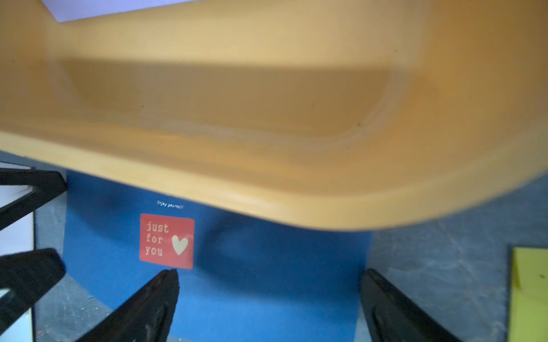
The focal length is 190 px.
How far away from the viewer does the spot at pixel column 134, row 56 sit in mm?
119 millimeters.
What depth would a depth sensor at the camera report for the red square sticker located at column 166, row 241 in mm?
128 millimeters.
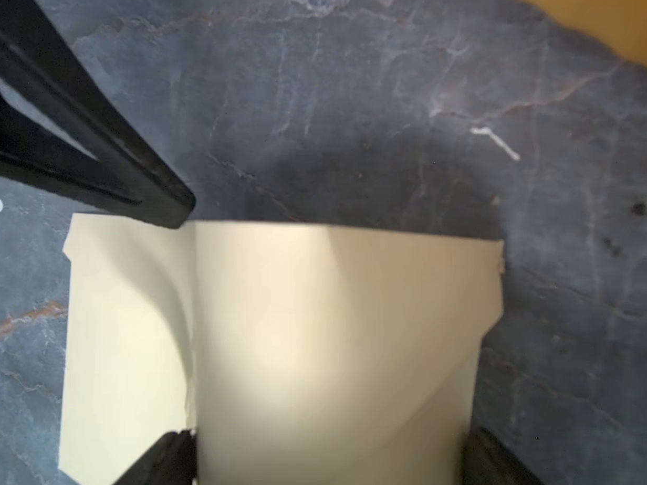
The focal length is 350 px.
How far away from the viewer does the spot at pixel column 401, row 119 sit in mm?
105 millimeters.
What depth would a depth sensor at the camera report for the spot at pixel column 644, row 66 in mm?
83 millimeters.
